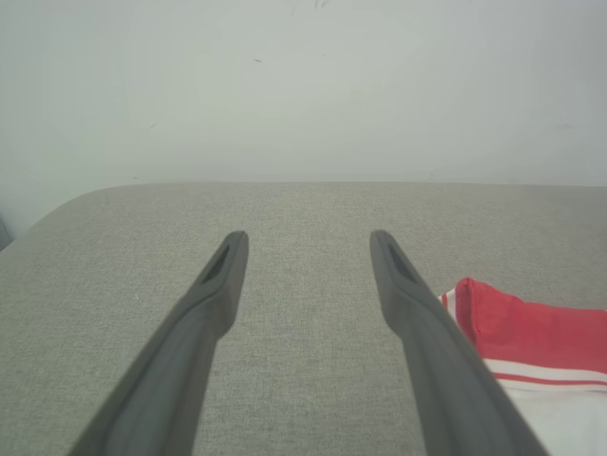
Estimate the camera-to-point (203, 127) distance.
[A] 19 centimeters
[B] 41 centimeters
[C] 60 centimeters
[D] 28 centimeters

[C]

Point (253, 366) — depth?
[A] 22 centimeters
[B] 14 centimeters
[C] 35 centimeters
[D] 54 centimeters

[A]

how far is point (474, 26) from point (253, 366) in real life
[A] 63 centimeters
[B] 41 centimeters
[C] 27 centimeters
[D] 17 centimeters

[A]

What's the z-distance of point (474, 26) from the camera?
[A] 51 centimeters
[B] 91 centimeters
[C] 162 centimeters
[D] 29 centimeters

[A]

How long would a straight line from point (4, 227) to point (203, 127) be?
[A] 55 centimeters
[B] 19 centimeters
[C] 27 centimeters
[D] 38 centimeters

[A]

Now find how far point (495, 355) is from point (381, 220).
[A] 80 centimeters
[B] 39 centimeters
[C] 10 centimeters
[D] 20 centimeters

[D]

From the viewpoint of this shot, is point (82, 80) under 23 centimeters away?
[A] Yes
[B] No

[B]

